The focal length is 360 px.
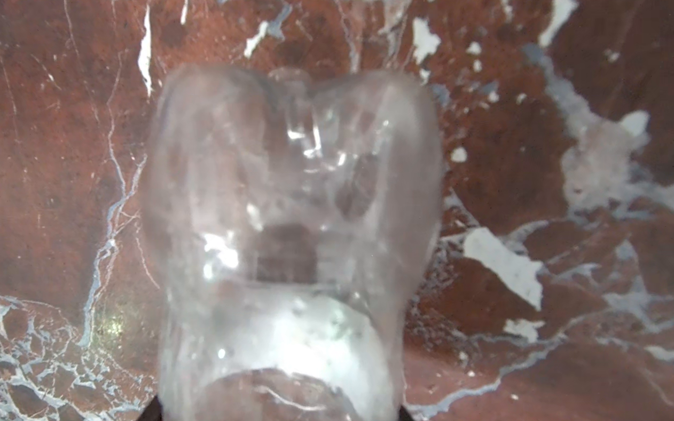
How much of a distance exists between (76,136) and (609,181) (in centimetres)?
16.1

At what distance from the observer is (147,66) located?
4.17 inches

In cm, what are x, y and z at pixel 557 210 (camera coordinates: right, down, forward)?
(5.5, 0.0, 10.6)

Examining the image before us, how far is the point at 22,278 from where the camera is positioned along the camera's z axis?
0.140 m

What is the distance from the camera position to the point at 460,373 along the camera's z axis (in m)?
0.124

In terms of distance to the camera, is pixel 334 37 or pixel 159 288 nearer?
pixel 334 37

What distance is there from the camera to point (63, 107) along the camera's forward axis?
0.371 feet

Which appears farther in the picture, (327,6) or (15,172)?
(15,172)

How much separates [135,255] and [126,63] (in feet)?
0.215

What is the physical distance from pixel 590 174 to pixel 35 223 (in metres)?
0.189

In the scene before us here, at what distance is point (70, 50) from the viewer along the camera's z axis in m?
0.107

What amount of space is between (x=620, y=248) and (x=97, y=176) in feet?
0.527

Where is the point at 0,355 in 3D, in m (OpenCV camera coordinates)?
(-0.172, 0.070, 0.157)

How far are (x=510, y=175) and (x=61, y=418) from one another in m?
0.222

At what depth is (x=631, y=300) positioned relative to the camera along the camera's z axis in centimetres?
11.0

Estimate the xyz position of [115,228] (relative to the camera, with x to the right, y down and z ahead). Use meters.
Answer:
(-0.085, 0.007, 0.125)

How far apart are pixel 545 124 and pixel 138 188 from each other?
0.404ft

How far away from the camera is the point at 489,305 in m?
0.116

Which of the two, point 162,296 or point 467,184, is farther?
point 162,296

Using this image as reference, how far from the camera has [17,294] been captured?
0.143 m

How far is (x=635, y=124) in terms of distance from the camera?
98mm
